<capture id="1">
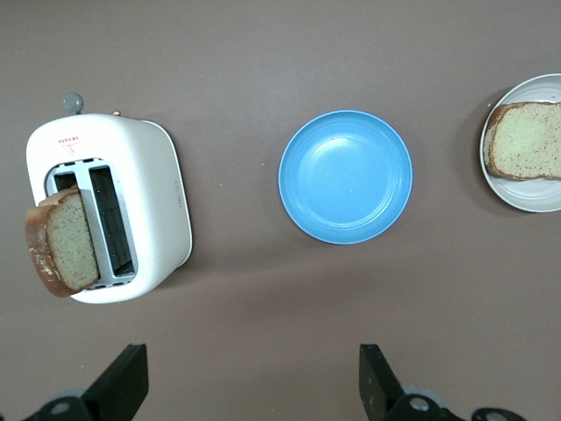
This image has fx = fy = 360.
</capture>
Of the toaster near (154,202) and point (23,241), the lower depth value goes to the toaster near (154,202).
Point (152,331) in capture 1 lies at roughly 603 millimetres from the camera.
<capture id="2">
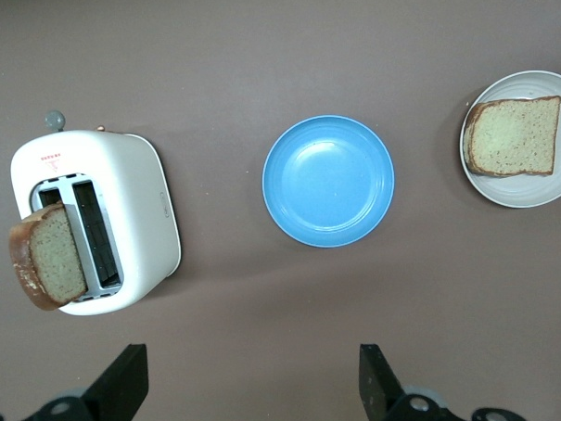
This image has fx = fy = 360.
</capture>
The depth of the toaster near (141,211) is 453 millimetres.
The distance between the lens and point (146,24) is 540 millimetres.
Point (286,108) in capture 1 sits 546 millimetres from the camera.
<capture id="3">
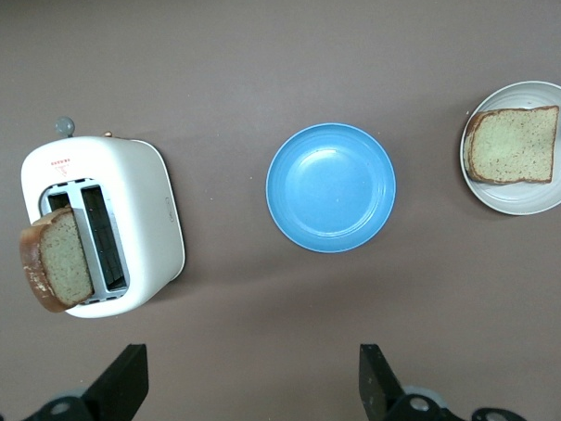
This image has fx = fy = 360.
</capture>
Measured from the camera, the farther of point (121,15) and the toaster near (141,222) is point (121,15).
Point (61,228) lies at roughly 403 millimetres from the camera.
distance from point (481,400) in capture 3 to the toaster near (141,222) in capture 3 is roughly 631 millimetres
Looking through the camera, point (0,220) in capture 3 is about 595 millimetres away.
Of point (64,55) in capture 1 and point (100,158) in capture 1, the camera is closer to point (100,158) in capture 1.
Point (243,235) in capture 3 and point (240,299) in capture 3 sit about 110 millimetres from each other.
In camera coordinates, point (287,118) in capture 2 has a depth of 556 millimetres.
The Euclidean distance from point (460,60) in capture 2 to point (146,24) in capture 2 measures 476 millimetres.
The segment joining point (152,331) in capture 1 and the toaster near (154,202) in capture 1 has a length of 282 millimetres.
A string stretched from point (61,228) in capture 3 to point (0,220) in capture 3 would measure 295 millimetres.
